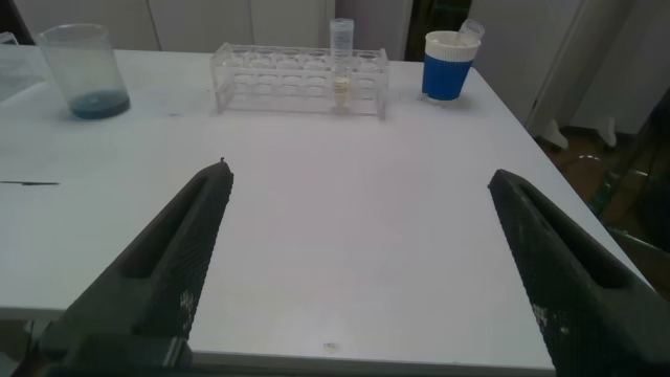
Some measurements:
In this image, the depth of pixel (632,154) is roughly 96.9 centimeters.
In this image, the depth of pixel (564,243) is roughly 8.6 centimeters.
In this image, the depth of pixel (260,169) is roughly 38.4 centimeters.
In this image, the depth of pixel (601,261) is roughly 7.9 centimeters.
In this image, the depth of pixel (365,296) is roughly 26.1 centimeters.
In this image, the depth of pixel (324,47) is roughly 109.7 centimeters.
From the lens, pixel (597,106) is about 172.4 centimeters away.
